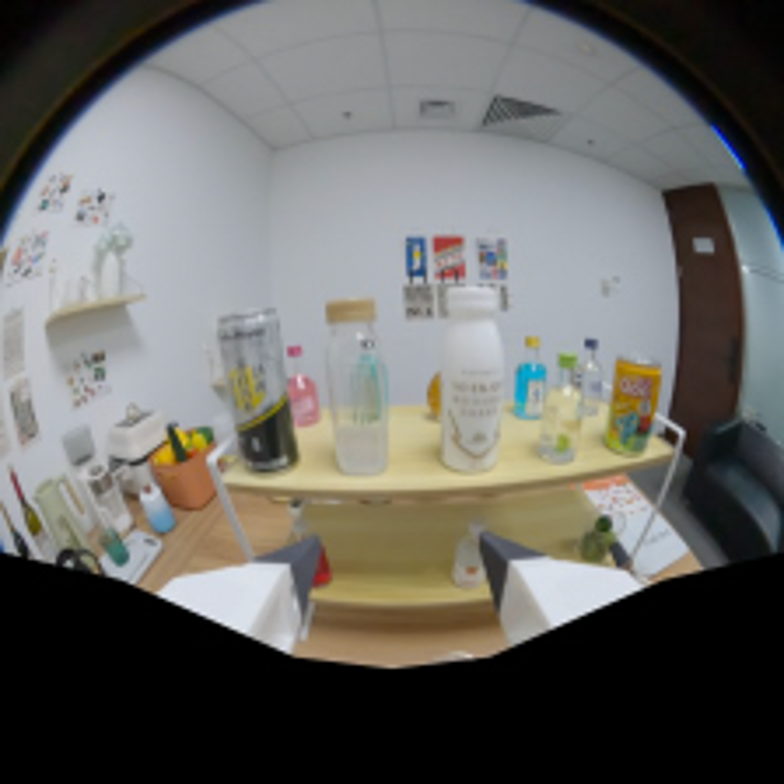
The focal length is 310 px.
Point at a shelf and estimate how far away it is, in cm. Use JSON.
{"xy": [439, 477], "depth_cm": 24.5}
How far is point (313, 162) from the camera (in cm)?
169.6
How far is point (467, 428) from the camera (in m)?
0.235
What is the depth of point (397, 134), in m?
1.605
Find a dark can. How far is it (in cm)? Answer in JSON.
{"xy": [257, 393], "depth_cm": 23.1}
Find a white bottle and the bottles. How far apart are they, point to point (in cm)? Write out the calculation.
White bottle: at (470, 379), depth ≈ 22.3 cm
Bottles: at (470, 404), depth ≈ 22.8 cm
Difference across the image ≈ 1.9 cm
Depth difference = 22.8 - 22.3 = 0.5 cm
Distance = sqrt(difference across the image^2 + depth difference^2) = sqrt(1.9^2 + 0.5^2) = 2.0 cm
